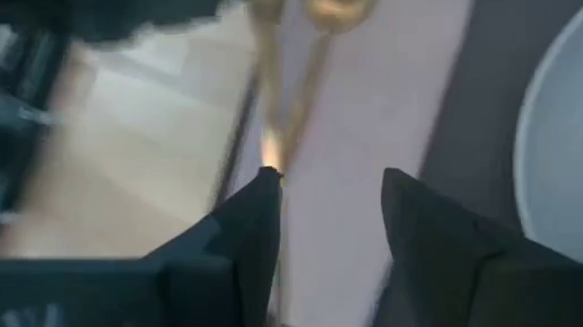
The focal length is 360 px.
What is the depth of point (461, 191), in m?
0.20
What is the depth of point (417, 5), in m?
0.23
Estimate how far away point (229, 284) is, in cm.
5.6
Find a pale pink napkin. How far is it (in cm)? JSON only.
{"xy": [391, 61], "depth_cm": 23.5}
